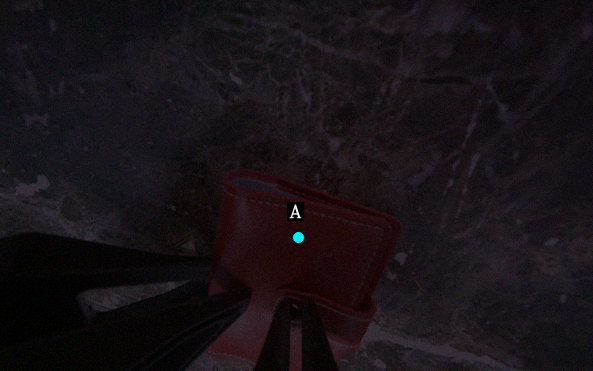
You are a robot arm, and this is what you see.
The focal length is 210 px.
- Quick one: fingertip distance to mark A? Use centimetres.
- 3.6cm.
